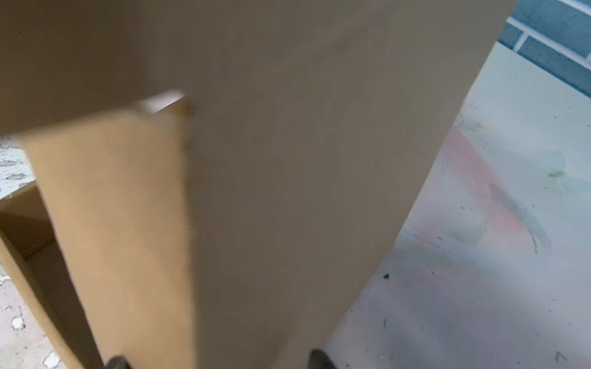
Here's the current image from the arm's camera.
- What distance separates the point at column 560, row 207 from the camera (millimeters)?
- About 340 mm.
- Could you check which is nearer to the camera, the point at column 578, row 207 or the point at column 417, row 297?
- The point at column 417, row 297.
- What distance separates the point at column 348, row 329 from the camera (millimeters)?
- About 246 mm.
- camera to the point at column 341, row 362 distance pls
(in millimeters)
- About 235 mm.
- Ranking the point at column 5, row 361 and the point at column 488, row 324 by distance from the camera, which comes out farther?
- The point at column 488, row 324.
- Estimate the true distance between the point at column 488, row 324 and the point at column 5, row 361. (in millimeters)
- About 275 mm.
